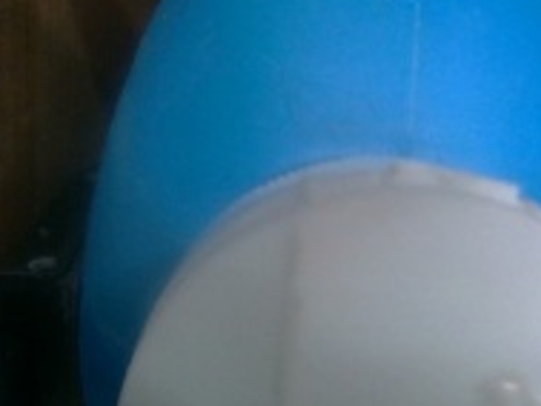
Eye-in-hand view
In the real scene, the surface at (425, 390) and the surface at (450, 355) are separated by 0.4 cm, point to point.
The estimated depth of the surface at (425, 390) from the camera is 5.8 cm.
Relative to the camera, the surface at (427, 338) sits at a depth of 6.0 cm.
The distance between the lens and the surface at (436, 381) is 5.8 cm.
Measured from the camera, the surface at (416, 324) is 6.0 cm away.
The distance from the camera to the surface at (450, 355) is 5.9 cm.
